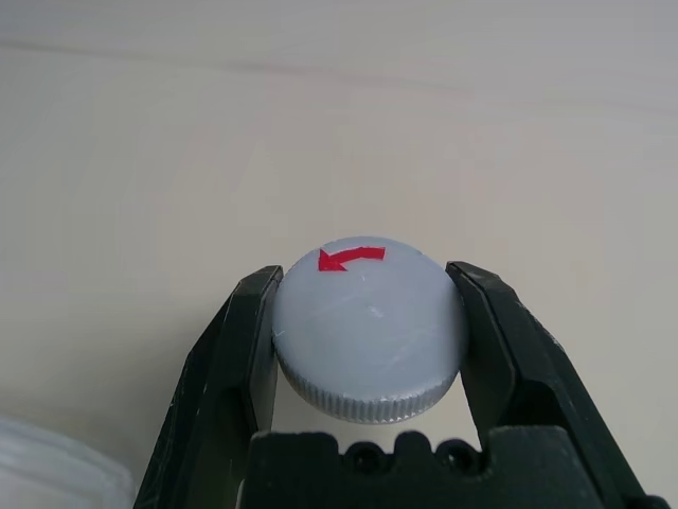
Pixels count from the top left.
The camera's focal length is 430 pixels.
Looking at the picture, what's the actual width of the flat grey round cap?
4.7cm
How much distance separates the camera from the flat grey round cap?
10.3cm
